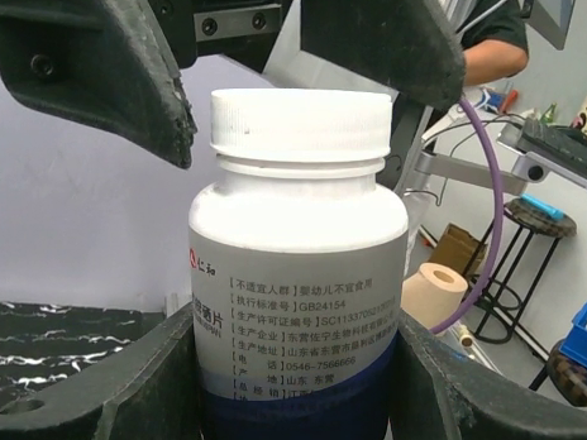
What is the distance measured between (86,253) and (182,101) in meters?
0.690

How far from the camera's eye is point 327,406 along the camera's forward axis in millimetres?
103

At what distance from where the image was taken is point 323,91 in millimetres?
95

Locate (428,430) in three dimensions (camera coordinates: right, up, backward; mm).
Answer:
(25, -39, -88)

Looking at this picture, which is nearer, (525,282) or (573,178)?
(573,178)

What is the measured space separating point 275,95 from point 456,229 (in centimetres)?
292.3

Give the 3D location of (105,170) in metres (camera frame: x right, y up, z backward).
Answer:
(-0.253, 0.067, -0.675)

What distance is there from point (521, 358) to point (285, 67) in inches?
99.01

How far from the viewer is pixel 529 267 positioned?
2601 millimetres

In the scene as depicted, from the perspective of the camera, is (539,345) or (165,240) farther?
(539,345)

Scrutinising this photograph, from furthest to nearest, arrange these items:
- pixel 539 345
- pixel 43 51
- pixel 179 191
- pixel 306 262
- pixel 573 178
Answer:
pixel 539 345 > pixel 179 191 > pixel 573 178 > pixel 43 51 > pixel 306 262

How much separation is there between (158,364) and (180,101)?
0.050m

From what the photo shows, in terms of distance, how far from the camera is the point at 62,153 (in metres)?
0.650

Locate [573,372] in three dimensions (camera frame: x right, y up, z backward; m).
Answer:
(0.656, -0.356, -1.120)

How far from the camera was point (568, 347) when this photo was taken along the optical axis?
1.165m

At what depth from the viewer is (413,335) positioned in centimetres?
11.1

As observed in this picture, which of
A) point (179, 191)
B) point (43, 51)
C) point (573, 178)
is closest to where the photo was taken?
point (43, 51)

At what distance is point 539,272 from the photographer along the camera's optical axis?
99.36 inches

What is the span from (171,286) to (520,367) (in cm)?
210.9

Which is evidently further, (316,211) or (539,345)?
(539,345)

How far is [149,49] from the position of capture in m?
0.097

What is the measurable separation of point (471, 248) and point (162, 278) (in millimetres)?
2321

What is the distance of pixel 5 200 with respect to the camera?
2.157ft
